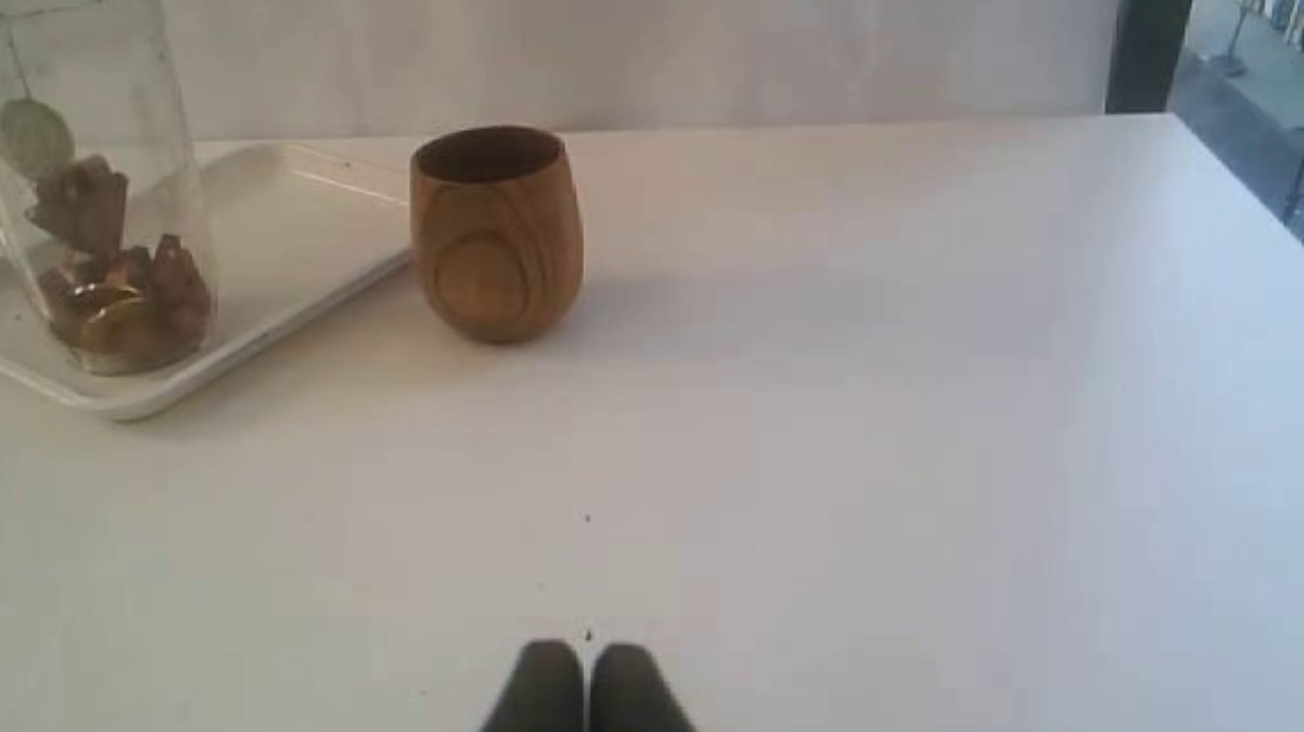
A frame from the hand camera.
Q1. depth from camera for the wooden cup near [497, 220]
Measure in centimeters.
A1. 44.0

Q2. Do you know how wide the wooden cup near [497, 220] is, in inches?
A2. 2.7

